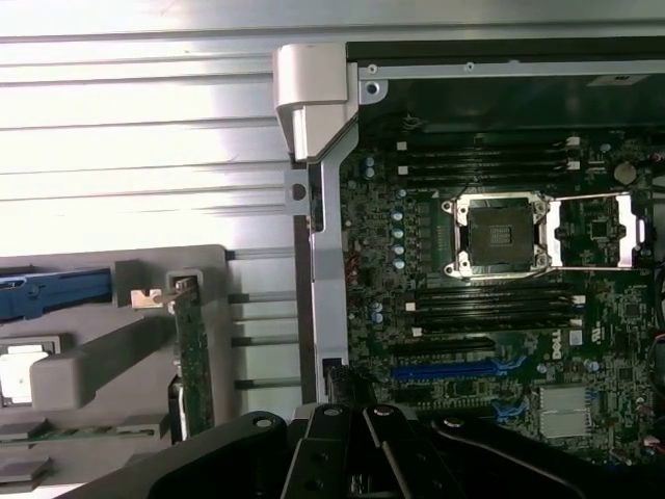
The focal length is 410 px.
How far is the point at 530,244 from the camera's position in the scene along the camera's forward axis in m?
0.358

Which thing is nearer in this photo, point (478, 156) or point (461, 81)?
point (461, 81)

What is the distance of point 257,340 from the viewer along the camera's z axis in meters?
0.376

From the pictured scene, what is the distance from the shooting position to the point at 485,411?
363 millimetres

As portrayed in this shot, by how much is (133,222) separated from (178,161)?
0.069m

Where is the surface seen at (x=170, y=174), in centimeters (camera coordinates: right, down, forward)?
(-14.6, -7.3, 36.9)

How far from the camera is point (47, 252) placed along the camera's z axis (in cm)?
36.8

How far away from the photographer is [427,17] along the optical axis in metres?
0.368

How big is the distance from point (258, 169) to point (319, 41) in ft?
0.423

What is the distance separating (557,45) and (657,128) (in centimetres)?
23.3

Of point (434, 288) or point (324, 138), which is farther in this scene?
point (434, 288)

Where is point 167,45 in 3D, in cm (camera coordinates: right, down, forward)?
(-14.8, -18.9, 36.5)

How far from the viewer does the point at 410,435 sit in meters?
0.095

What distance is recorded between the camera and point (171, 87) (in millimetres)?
367

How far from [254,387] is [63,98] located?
0.314m

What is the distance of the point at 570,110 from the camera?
30.6 cm

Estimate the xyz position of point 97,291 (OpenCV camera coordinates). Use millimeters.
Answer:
(-179, 28, 309)

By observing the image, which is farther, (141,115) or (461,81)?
(141,115)

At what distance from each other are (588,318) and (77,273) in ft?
1.385

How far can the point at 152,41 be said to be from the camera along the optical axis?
365mm

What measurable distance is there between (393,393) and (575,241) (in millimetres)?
211
